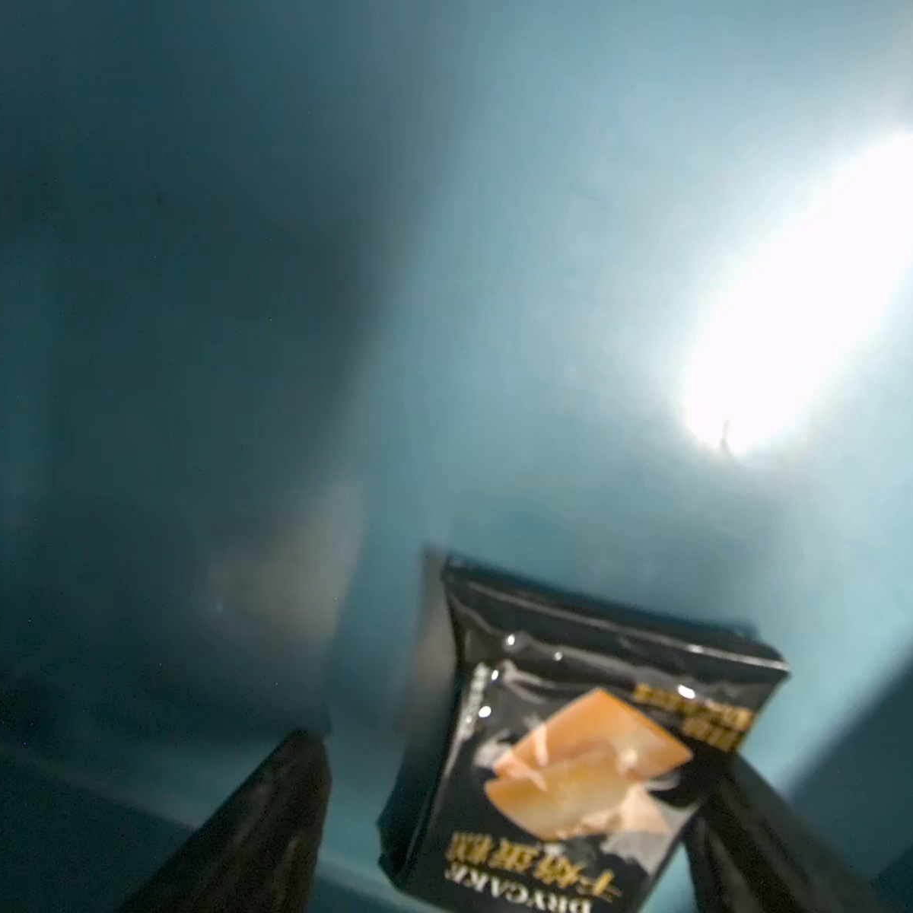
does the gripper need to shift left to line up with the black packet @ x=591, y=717 No
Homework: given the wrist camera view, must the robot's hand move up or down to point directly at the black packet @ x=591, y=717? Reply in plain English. The answer is up.
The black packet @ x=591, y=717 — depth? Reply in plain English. The depth is 7.4 cm.
